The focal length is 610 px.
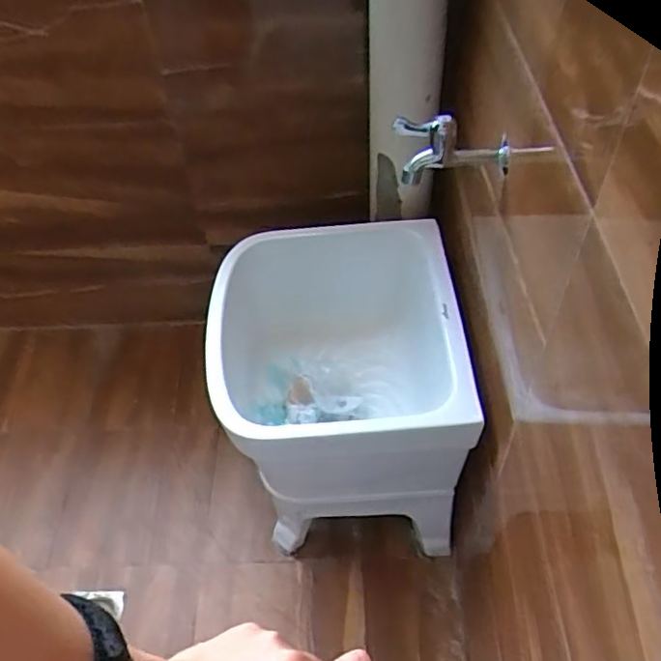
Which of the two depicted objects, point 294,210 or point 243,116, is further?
point 294,210

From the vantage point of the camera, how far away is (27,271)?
4.652ft

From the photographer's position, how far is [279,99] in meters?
1.173

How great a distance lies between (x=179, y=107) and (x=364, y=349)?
560mm

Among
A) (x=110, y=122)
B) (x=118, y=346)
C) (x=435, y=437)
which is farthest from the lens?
(x=118, y=346)

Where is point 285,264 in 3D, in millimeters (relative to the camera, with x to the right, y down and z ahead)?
(-81, -119, 1104)

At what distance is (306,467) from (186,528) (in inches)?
18.94

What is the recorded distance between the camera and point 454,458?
2.889 ft

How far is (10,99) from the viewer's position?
109.7cm

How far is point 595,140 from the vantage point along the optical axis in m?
0.717

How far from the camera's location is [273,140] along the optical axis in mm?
1221

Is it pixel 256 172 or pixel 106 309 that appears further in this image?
pixel 106 309

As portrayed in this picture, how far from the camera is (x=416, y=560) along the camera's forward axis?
1.175m

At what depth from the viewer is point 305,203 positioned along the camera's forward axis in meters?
1.325

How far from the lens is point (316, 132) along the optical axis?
4.068ft

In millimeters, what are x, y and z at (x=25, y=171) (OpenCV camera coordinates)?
(-605, -315, 1216)

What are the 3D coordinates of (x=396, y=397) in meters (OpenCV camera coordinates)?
(0.117, 0.118, 1.080)

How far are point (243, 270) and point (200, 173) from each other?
28.2 centimetres

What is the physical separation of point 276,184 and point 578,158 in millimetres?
695

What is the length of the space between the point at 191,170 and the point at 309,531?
0.764 m

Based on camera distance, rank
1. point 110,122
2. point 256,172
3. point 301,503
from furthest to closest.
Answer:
point 256,172 → point 110,122 → point 301,503

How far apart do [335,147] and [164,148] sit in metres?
0.340

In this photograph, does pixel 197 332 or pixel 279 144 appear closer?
pixel 279 144
